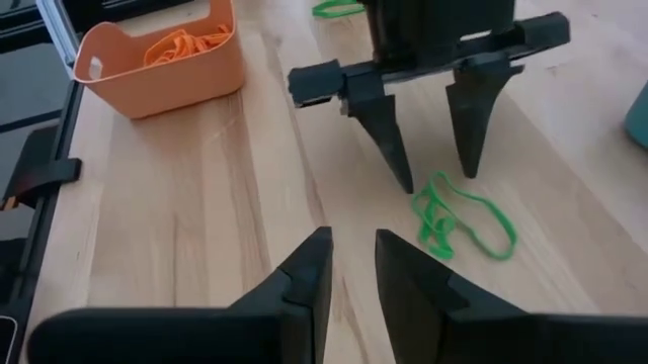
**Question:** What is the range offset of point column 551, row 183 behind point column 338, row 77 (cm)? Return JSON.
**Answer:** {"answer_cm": 3.9}

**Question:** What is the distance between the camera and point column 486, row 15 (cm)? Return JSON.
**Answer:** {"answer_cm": 15.9}

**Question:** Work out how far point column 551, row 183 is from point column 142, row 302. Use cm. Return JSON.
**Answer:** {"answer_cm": 31.1}

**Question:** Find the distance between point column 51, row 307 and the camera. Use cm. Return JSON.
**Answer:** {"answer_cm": 24.1}

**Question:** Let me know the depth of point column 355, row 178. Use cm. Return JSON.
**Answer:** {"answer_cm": 26.6}

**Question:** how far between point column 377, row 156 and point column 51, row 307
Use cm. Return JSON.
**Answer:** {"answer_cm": 27.5}

